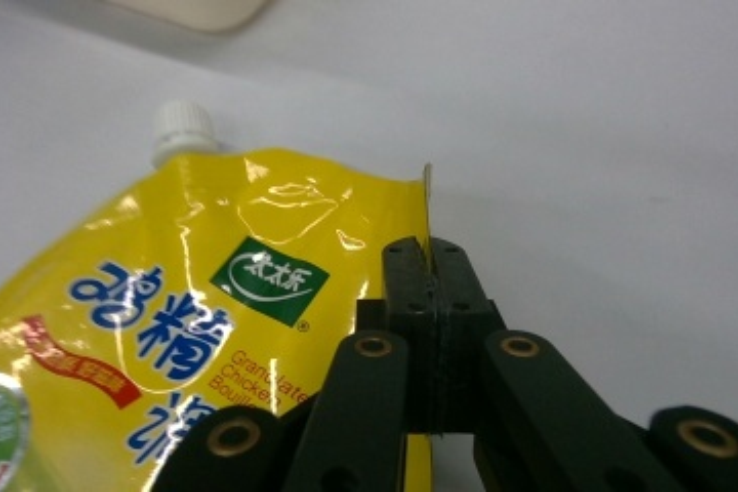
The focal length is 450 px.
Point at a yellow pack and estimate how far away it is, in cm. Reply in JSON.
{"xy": [177, 314], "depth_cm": 12.5}
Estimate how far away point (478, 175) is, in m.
0.15
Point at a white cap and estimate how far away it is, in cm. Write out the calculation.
Position in the image: (183, 124)
Edge pixels: (157, 136), (210, 122)
Apparent size = sqrt((210 - 157)**2 + (136 - 122)**2) = 55 px
Real size ~ 1.8 cm
Distance = focal length * real size / apparent size = 450 * 1.8 / 55 = 14.7 cm
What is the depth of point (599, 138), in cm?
15.6
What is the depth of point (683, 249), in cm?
13.4
